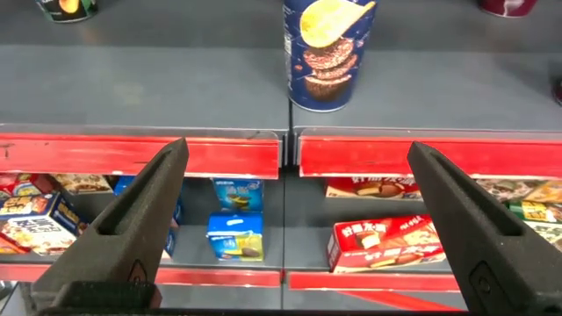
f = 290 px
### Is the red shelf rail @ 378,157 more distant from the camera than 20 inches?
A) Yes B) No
B) No

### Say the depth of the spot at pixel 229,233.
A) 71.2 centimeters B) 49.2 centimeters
B) 49.2 centimeters

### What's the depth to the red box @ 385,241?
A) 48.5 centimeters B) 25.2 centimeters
A) 48.5 centimeters

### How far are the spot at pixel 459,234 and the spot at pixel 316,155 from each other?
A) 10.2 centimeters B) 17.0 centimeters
B) 17.0 centimeters

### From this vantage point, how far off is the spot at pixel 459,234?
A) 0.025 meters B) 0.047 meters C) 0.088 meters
C) 0.088 meters

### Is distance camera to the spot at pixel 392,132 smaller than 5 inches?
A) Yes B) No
B) No

